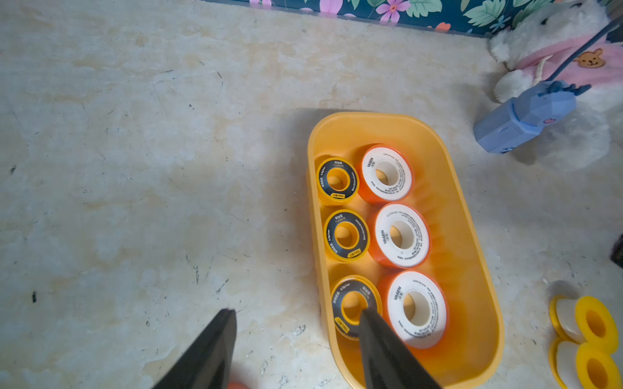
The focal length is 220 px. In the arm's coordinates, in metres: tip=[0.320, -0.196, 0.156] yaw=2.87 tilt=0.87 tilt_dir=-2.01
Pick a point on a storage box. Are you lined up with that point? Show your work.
Storage box: pixel (468, 269)
Spot straight below the gripper: (277, 301)
Offset right in the picture: about 0.182 m
Offset up in the picture: about 0.027 m
Picture right, in the arm's axes = (cos(yaw), sin(yaw)) = (cos(2.87), sin(2.87)) = (-0.963, 0.268)
Picture up, in the arm's axes = (-sin(yaw), cos(yaw)) = (-0.268, -0.963)
Move = offset right * picture right + offset up * picture up = 0.182 * (-0.963, 0.268) + 0.027 * (-0.268, -0.963) = (-0.183, 0.023) m
Target = tip + move = (0.320, -0.196) + (-0.183, 0.023) = (0.137, -0.173) m
Distance to move = sqrt((-0.183)^2 + 0.023^2) = 0.184 m
Lined up (within 0.02 m)? 0.184 >= 0.02, so no
